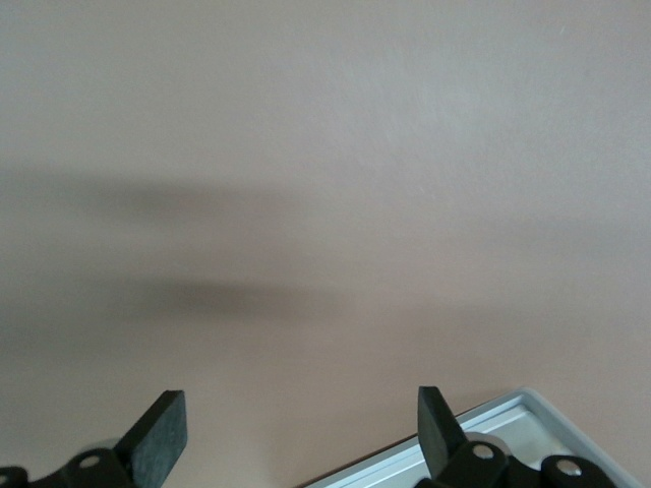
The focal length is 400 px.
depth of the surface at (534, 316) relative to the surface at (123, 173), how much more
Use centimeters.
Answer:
8.4
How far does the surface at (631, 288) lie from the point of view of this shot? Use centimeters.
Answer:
38.7
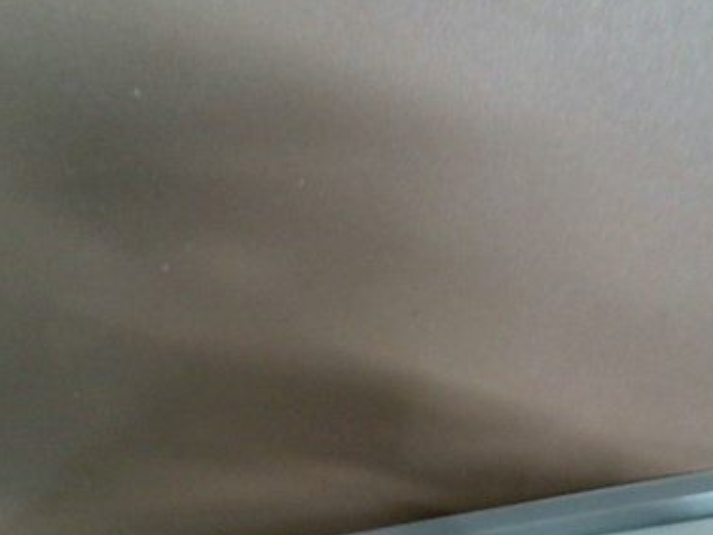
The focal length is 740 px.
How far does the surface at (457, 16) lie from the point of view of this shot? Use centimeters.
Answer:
17.9
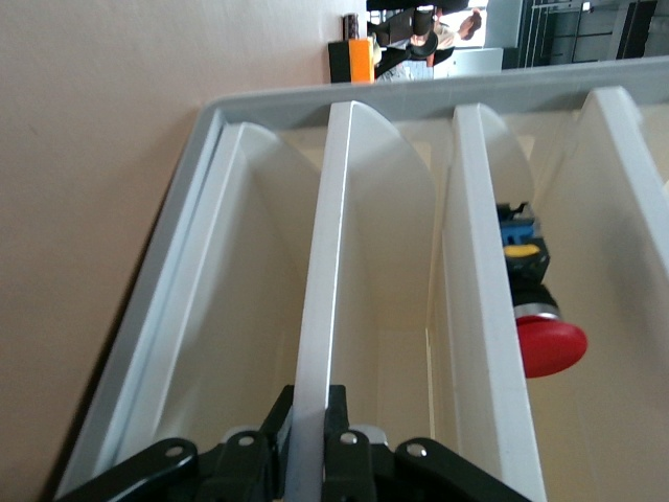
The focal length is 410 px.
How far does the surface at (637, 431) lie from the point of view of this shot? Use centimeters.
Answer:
16.2
